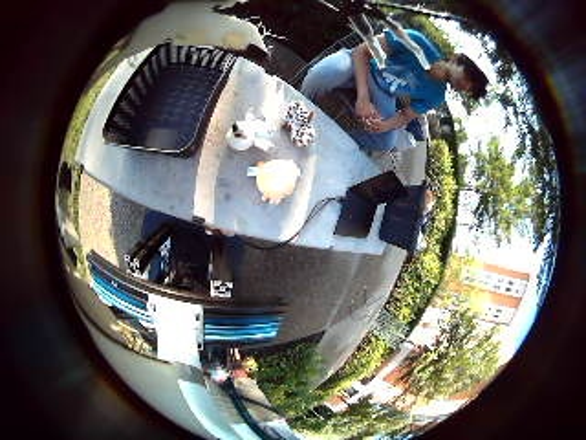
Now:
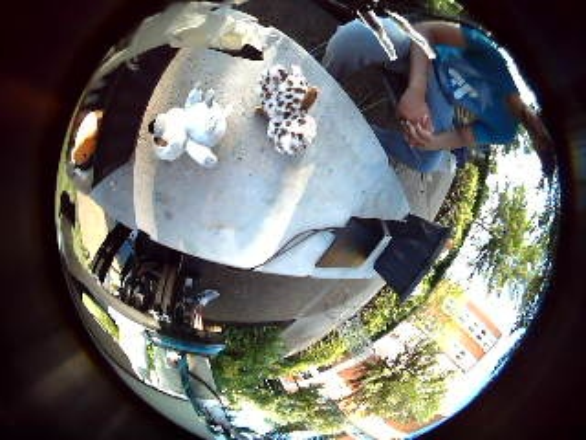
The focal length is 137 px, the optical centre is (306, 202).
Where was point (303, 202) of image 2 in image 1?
[315, 181]
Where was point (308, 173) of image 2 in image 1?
[315, 161]
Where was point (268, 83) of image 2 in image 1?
[290, 110]
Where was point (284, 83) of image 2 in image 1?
[298, 109]
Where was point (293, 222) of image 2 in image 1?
[312, 195]
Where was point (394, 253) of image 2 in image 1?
[392, 220]
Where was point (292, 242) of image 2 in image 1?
[313, 212]
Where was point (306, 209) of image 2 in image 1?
[319, 185]
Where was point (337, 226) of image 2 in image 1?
[341, 196]
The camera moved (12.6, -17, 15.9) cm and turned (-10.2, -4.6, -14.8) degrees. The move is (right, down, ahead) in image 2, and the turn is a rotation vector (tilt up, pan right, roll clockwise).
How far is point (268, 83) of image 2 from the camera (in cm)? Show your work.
In image 1: (290, 110)
Lens distortion: too large to triangulate
Depth ≈ 17.0 cm
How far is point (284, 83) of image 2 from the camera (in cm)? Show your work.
In image 1: (298, 109)
Lens distortion: too large to triangulate
Depth ≈ 17.1 cm
